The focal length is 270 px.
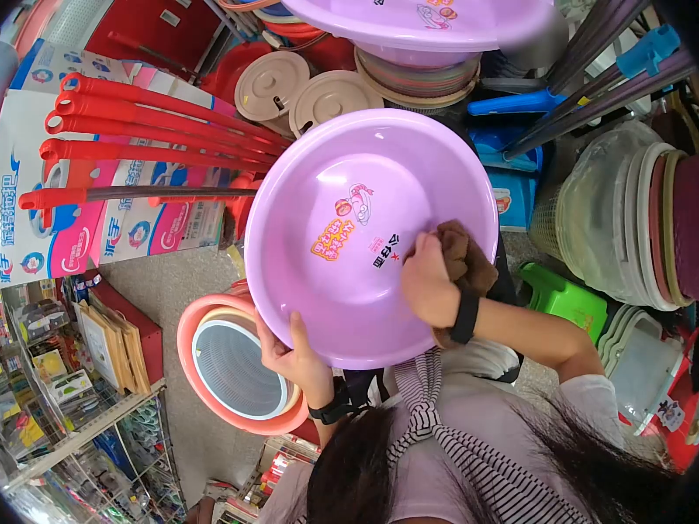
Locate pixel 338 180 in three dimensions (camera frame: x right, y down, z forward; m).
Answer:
(-0.015, -0.116, 0.370)

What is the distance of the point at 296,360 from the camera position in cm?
29.2

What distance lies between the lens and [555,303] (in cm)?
50.0

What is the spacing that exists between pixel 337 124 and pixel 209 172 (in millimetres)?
638

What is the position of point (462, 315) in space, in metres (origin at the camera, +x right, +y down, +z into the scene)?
(0.124, 0.058, 0.271)

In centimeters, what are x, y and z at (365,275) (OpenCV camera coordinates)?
(2.5, 2.2, 42.8)

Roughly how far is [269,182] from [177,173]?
461 mm

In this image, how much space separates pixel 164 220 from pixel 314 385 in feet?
1.91

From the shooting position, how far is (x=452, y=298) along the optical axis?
0.28 m

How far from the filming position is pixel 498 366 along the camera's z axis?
1.205 feet

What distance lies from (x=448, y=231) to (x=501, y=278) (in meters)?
0.17

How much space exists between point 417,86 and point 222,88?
717 mm

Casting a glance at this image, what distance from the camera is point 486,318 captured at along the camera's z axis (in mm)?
265

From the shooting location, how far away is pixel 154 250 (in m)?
0.60

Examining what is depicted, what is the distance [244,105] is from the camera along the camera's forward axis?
1.878 ft

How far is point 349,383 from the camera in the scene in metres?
0.35

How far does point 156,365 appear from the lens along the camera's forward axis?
3.452ft

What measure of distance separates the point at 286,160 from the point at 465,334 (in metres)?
0.26
